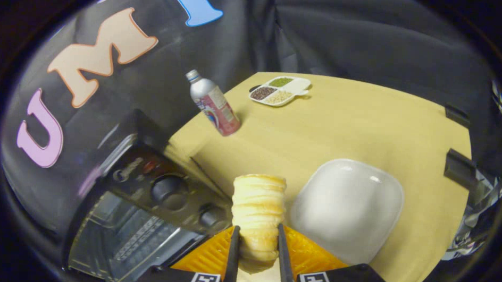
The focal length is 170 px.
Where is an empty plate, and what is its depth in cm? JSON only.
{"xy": [347, 207], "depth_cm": 19.8}
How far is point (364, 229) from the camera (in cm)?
17.4
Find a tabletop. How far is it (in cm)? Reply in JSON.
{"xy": [342, 125], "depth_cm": 29.6}
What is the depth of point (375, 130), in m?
0.268
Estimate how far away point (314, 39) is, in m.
0.589
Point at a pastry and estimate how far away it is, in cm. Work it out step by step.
Position in the image: (257, 215)
Endpoints: (232, 222), (279, 223)
Apparent size = √((279 − 232)² + (223 − 222)²) = 47 px
Real size ≈ 3.7 cm
Distance = focal length × real size / apparent size = 170 × 3.7 / 47 = 13.4 cm
